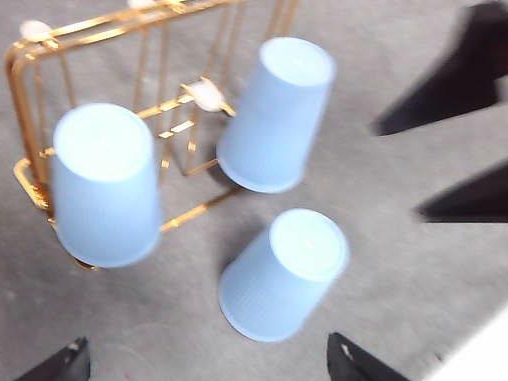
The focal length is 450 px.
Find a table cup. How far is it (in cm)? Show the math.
Location: (283, 275)
Endpoints: (251, 242), (315, 307)
Span in the image = sqrt((315 - 251)**2 + (307 - 242)**2) = 91 px
Physical span ~ 6.8 cm
Depth = focal length * physical span / span in the image = 450 * 6.8 / 91 = 33.6 cm
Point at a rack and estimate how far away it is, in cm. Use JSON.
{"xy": [20, 95], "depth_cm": 28.1}
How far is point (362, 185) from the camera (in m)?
0.496
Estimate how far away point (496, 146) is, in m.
0.566
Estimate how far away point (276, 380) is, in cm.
37.8
